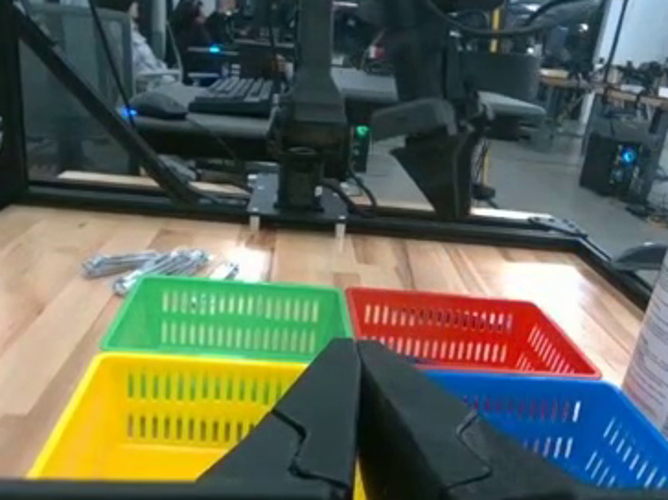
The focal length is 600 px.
<question>Estimate the distance between the camera and point x=332, y=263. I need it in metres.</question>
<answer>0.662 m</answer>
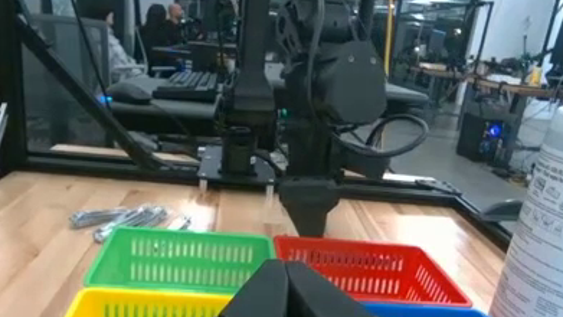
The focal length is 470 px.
<question>Estimate the distance between the camera and point x=12, y=95. I need it in metres.</question>
<answer>0.702 m</answer>
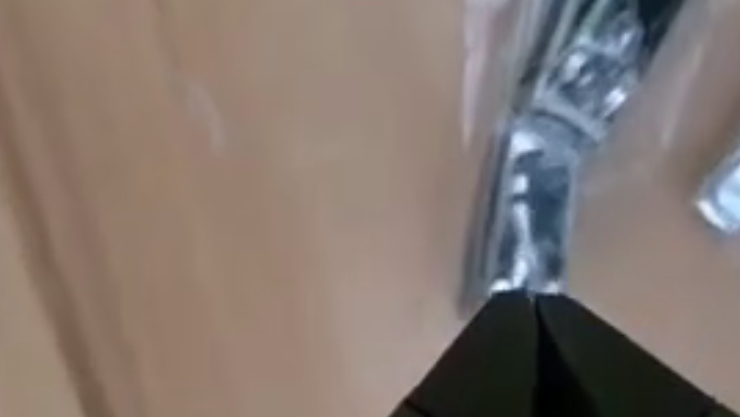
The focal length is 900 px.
<question>Estimate the distance between the camera and point x=459, y=412. I need it in metres.</question>
<answer>0.073 m</answer>
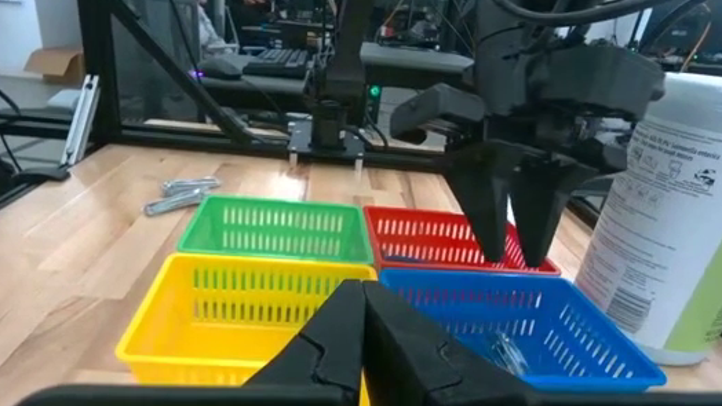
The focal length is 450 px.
<question>Estimate the distance between the camera and point x=416, y=231. I need it in metres.</question>
<answer>0.455 m</answer>
